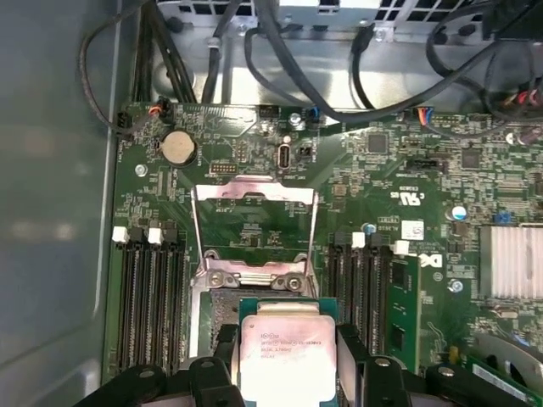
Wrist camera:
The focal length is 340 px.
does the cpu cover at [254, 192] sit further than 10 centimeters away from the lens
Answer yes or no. yes
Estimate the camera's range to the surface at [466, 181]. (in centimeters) approx. 20.6 centimeters
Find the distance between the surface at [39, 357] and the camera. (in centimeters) approx. 15.1 centimeters
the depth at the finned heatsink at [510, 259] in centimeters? approx. 19.3 centimeters
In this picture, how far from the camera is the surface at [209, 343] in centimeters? approx. 19.9 centimeters
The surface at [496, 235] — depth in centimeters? approx. 19.6 centimeters
